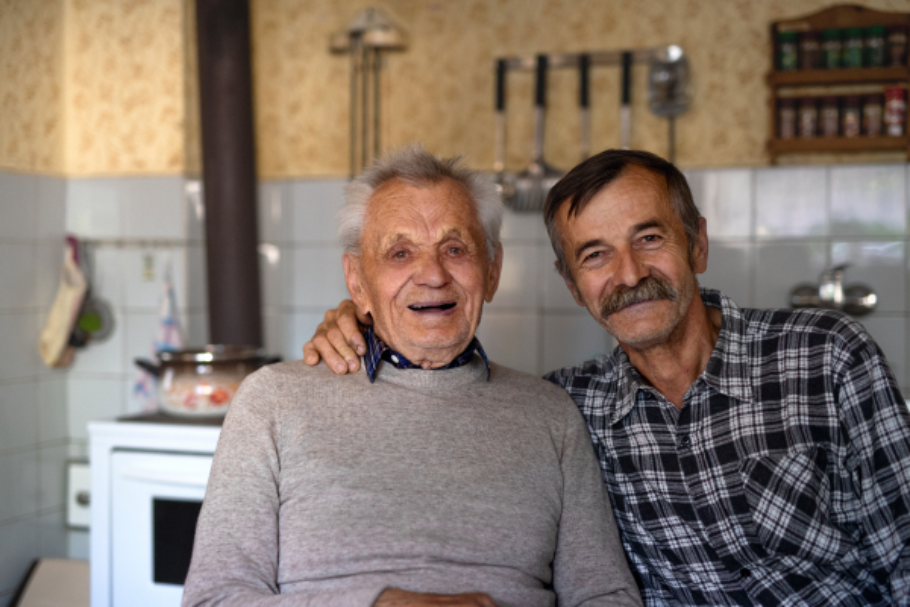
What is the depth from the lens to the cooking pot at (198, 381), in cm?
184.4
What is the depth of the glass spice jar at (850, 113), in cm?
240.2
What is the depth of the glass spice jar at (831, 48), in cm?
241.0
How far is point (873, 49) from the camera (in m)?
2.38
